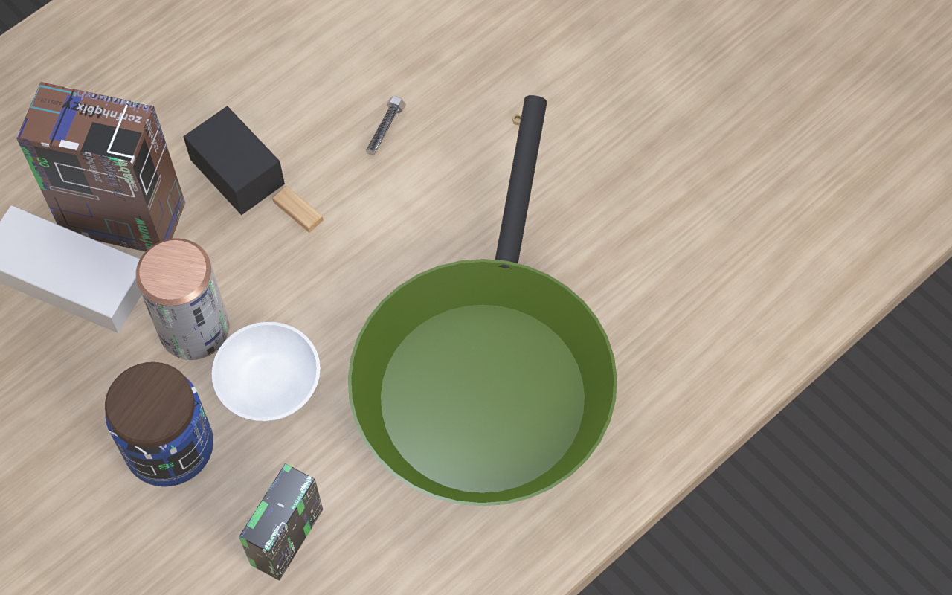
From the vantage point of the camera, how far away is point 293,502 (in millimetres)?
1426

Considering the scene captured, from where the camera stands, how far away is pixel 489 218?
1.636m

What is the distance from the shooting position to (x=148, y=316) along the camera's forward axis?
5.223ft

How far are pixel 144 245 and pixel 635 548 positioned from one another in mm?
1049

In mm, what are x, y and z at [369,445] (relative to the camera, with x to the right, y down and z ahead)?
(-93, 129, 1485)

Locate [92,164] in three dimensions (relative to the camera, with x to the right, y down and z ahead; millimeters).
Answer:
(-336, -116, 1486)

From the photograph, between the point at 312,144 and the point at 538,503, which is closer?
the point at 538,503

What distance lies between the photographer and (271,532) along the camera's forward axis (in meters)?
1.414

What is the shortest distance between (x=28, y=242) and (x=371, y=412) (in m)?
0.365

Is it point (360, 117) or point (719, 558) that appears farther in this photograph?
point (719, 558)

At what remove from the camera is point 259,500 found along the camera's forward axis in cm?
151.0

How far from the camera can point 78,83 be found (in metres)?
1.708

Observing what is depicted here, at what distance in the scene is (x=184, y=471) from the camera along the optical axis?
4.893 ft

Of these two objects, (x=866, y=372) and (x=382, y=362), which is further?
(x=866, y=372)

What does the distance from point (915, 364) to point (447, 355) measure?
1.185m

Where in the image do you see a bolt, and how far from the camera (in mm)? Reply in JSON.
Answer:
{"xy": [385, 123], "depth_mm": 1671}

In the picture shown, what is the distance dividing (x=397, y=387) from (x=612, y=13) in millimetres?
470

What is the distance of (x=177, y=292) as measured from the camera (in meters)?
1.466
